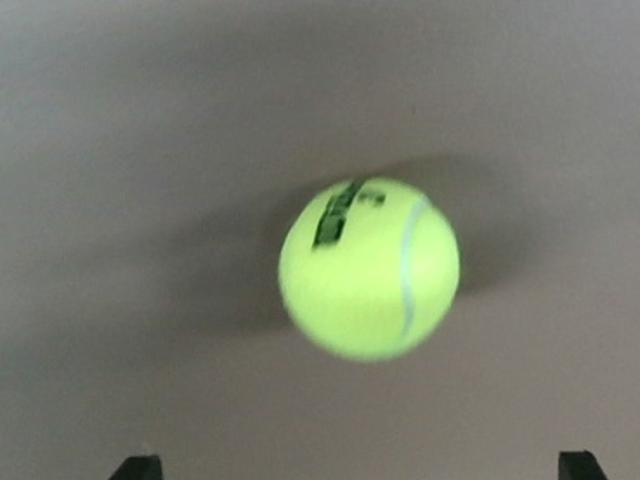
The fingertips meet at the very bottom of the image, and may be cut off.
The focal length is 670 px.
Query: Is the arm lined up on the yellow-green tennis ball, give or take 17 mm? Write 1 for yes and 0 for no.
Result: 0
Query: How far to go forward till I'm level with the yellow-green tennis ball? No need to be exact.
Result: In the gripper's forward direction, the gap from the tips to the yellow-green tennis ball measures 83 mm.
